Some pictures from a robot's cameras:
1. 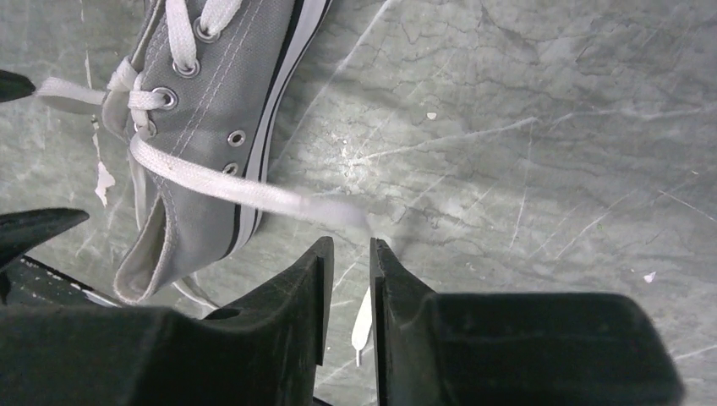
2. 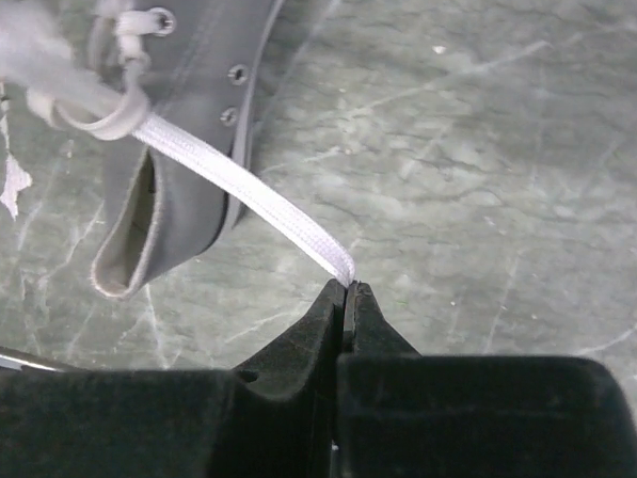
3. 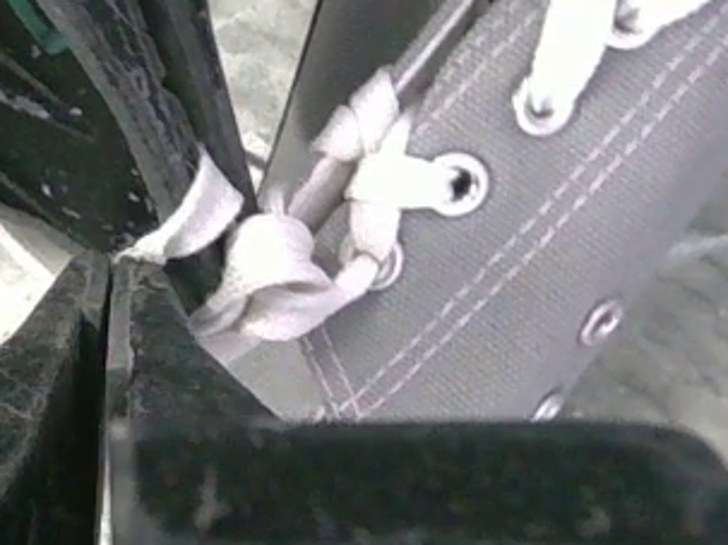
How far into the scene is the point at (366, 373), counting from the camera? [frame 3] Around 15.8 cm
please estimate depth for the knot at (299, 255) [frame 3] Around 14.6 cm
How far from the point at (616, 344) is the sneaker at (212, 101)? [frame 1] Around 15.5 cm
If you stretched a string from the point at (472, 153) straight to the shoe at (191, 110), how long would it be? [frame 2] Around 12.8 cm
